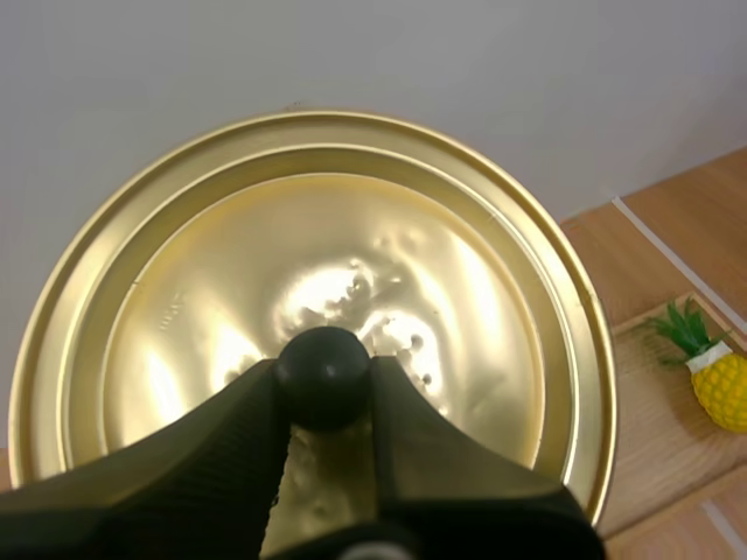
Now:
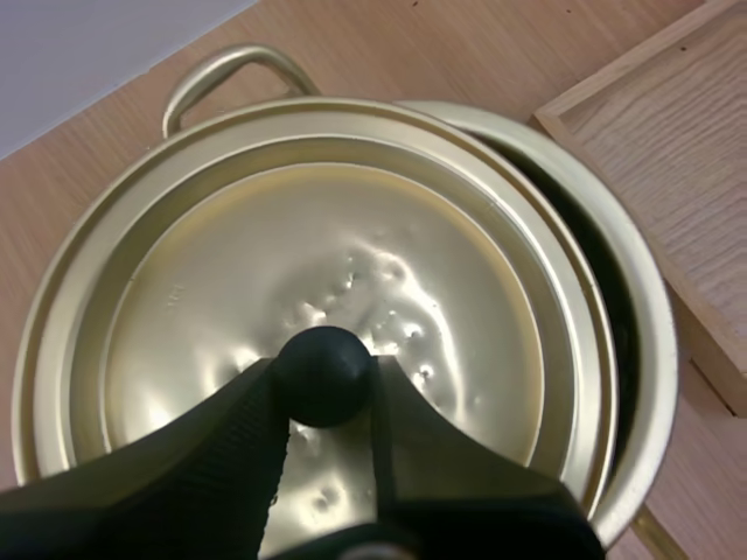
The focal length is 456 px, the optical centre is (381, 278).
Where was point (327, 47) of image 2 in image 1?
hidden
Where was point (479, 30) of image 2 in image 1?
hidden
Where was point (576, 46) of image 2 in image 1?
hidden
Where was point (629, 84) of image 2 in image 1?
hidden
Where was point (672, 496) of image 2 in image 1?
out of view
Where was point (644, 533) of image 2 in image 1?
out of view
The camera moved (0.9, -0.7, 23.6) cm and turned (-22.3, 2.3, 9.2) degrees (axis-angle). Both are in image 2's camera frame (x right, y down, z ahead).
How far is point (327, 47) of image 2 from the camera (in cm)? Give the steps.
Same point in image 1: hidden, so can't triangulate
Depth by eye ≈ 24.4 cm
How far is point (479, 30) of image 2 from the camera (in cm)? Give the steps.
Same point in image 1: hidden, so can't triangulate
Depth by eye ≈ 24.1 cm
